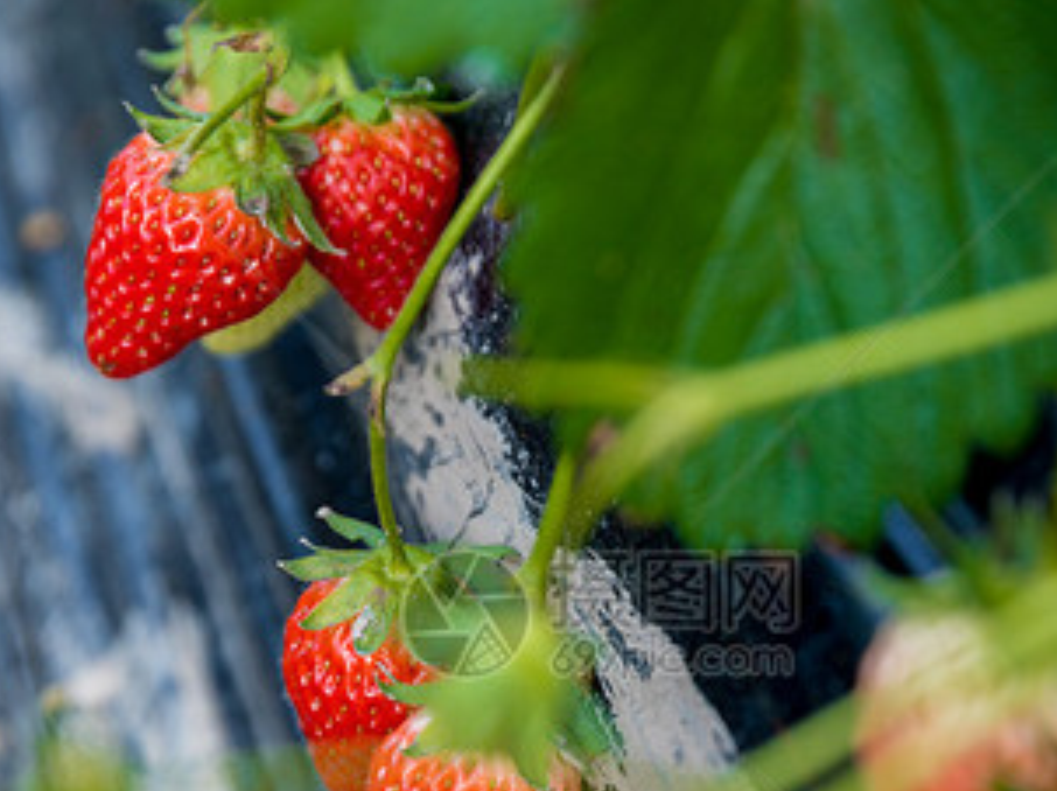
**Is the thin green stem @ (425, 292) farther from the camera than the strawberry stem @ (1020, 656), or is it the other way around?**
The thin green stem.

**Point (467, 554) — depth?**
34.3 cm.

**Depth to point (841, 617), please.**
31.4 cm.

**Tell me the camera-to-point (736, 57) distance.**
28.6 cm.

